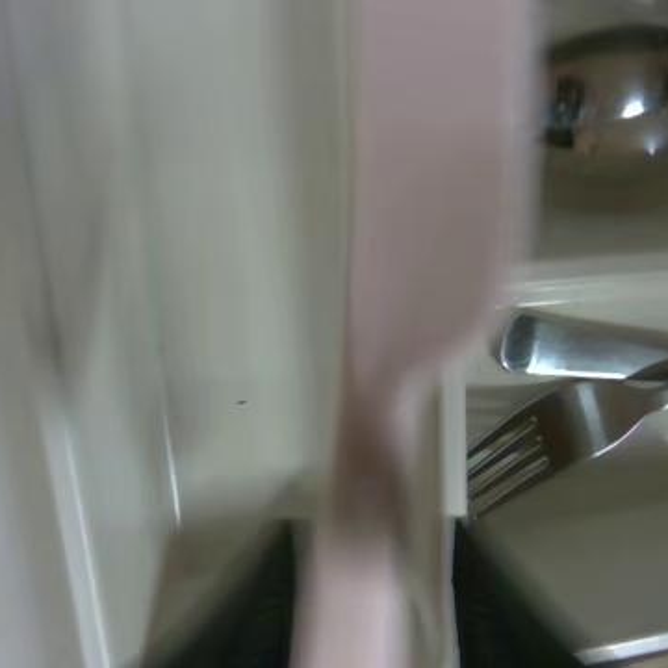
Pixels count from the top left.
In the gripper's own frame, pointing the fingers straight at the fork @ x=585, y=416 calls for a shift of 2.6 inches right and 1.4 inches down.
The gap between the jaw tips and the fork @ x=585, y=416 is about 4.7 inches.
